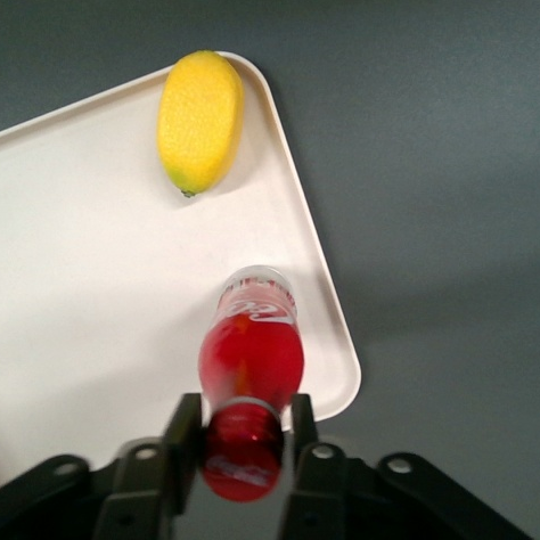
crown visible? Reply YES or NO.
NO
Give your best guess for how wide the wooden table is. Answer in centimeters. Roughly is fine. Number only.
Wooden table not found
Can the camera see the oval yellow fruit right now? Reply YES or NO.
YES
